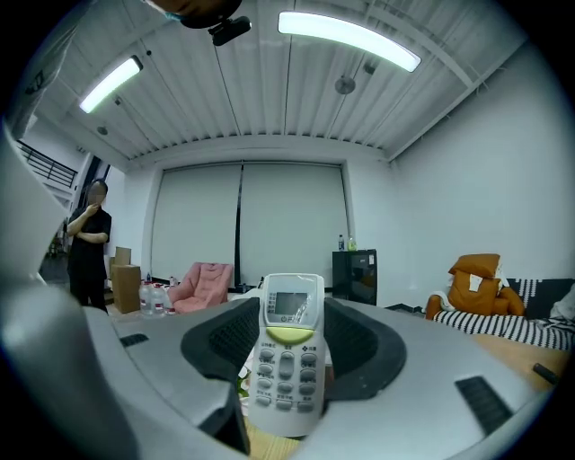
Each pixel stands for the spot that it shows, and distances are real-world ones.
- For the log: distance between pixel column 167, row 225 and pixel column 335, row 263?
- Somewhere around 9.1 ft.
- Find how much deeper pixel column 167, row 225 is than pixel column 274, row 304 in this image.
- Pixel column 167, row 225 sits 6.0 ft further back.
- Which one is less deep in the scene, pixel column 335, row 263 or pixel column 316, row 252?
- Pixel column 335, row 263, it seems.
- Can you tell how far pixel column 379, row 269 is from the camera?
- Looks like 6.0 ft.
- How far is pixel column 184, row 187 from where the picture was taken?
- I'd estimate 6.7 ft.
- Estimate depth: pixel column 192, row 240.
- The camera is 6.3 ft from pixel column 192, row 240.
